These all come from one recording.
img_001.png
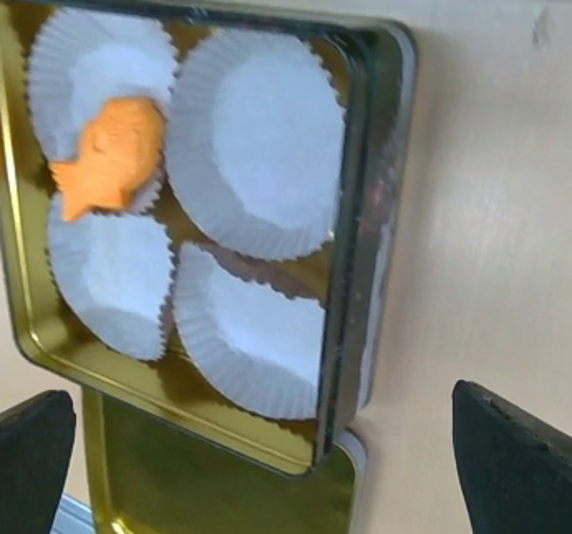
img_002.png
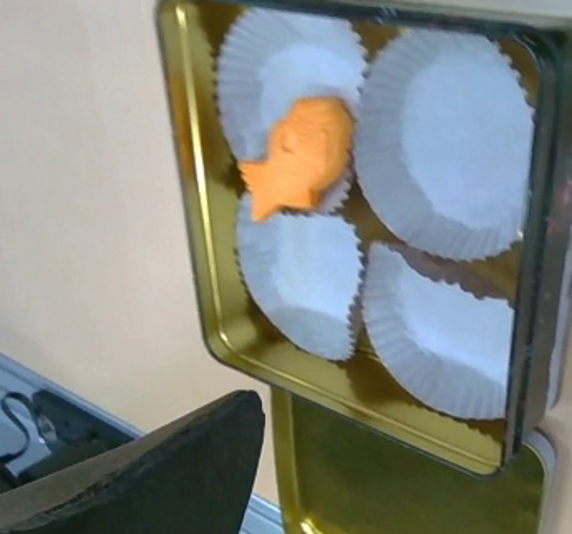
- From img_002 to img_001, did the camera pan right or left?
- right
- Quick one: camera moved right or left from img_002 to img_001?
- right
